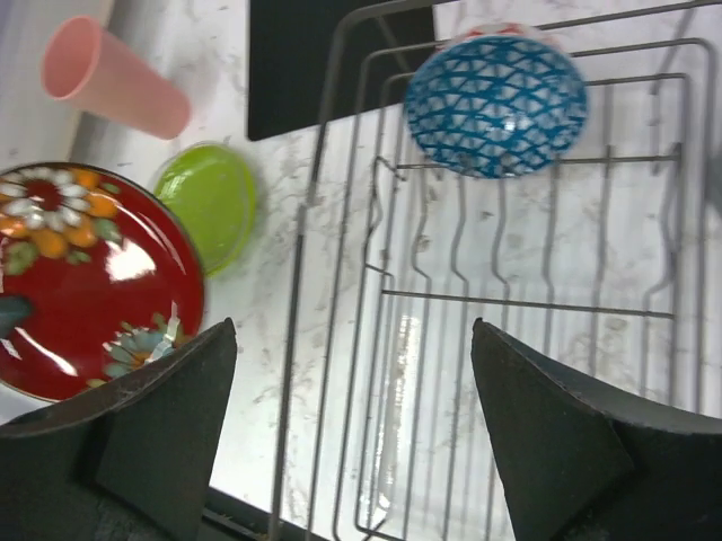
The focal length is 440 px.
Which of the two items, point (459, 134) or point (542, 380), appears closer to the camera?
point (542, 380)

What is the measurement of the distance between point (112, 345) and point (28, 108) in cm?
45.5

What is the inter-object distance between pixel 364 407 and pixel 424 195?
194 millimetres

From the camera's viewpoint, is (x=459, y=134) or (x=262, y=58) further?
(x=262, y=58)

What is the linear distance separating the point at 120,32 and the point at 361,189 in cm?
46.0

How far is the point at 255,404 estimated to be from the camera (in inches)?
16.99

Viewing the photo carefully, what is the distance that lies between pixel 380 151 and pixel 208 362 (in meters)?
0.331

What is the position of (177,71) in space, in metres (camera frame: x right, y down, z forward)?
(-0.226, -0.250, 0.546)

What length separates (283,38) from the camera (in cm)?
48.2

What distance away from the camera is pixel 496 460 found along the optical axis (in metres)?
0.123

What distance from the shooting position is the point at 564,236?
340 millimetres

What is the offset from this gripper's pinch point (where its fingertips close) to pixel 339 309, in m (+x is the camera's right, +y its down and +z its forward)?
(-0.016, 0.014, 0.260)

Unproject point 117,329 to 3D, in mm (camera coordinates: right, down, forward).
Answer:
(-162, 39, 294)

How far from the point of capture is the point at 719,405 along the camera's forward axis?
0.942 feet

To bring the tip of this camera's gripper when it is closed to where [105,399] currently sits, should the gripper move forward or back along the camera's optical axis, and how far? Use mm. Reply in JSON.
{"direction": "back", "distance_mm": 64}

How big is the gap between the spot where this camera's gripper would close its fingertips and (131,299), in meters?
0.205

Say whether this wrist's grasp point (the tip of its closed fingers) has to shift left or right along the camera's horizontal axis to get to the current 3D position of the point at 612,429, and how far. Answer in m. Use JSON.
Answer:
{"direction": "right", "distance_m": 0.041}

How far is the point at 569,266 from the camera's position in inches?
13.20

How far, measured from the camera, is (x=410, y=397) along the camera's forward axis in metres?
0.371

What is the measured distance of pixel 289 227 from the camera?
444 mm

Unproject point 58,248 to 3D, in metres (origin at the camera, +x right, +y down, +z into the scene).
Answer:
(-0.191, -0.015, 0.278)

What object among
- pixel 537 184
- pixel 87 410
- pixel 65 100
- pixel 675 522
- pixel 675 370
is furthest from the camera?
pixel 65 100

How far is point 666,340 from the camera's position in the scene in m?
0.304

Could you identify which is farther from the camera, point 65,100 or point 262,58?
point 262,58

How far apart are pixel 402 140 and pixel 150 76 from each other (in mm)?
283

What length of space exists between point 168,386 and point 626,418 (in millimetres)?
88

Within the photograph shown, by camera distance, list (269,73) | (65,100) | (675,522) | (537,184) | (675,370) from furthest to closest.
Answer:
(269,73) → (65,100) → (537,184) → (675,370) → (675,522)
